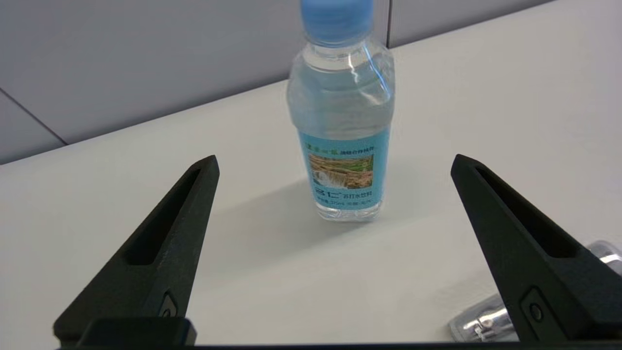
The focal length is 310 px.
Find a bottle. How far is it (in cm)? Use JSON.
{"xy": [342, 76], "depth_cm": 15.7}
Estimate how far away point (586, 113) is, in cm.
29.6
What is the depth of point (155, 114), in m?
0.371
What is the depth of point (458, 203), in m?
0.260
